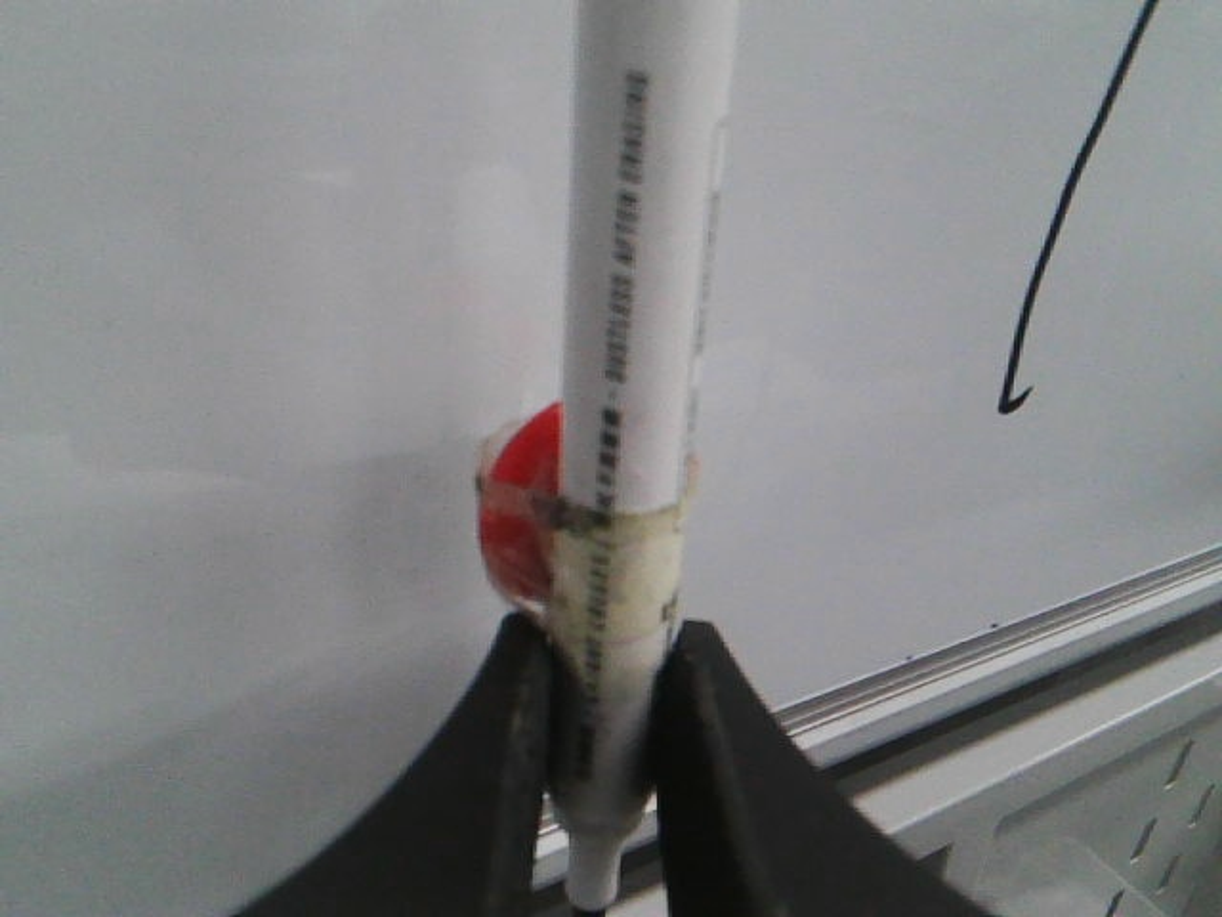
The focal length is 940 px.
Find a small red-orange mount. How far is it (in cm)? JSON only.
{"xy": [516, 535], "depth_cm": 10.7}
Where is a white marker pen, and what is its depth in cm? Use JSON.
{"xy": [655, 58], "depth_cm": 8.0}
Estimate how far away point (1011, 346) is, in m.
0.20
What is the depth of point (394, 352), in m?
0.13
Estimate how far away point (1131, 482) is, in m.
0.25
